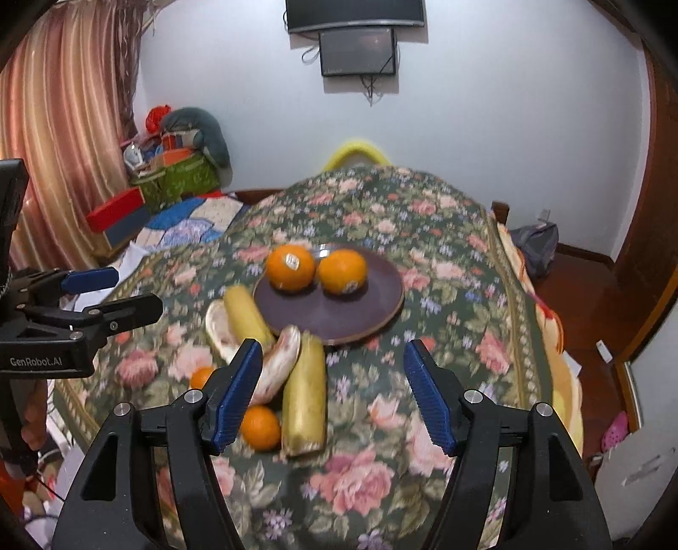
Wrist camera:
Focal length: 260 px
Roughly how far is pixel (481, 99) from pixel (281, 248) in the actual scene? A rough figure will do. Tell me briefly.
143 cm or so.
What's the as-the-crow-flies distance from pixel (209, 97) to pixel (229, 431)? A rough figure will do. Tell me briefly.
Around 194 cm, point to point.
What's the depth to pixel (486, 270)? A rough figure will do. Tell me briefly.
It's roughly 39 cm from the lens.
